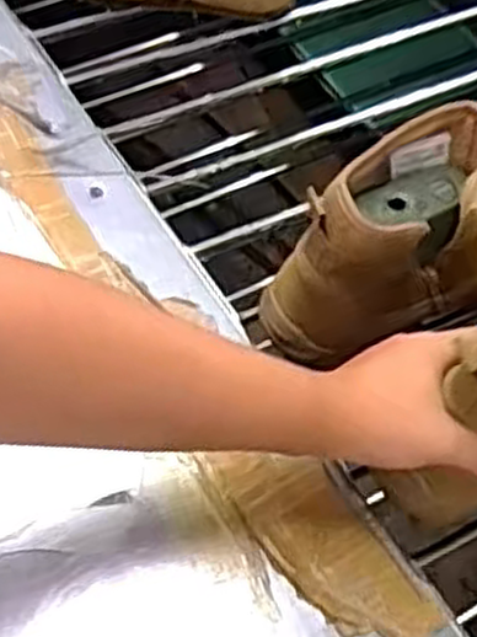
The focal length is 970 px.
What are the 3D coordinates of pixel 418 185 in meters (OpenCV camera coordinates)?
(0.116, -0.087, 0.641)

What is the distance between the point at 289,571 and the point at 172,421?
0.154 m

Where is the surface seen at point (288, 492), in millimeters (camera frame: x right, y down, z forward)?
(30, 107, 601)

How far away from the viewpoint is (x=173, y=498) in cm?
60.0

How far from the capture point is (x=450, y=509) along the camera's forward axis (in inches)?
23.67

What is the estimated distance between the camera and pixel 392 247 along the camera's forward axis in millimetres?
587

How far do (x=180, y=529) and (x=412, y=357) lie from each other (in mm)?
180

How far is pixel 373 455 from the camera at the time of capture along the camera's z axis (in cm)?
52.9

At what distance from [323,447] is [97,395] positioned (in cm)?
13.9

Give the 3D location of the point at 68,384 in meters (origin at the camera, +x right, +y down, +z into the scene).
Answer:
(-0.077, 0.030, 0.434)

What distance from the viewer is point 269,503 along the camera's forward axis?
59.5cm

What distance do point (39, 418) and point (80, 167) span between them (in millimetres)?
330

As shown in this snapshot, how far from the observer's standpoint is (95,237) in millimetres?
709

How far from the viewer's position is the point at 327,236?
589 millimetres

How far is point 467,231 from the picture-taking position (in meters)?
0.614

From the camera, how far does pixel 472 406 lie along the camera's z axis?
0.534 meters

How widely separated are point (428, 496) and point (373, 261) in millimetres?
145

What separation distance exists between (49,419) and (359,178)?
26.3 centimetres
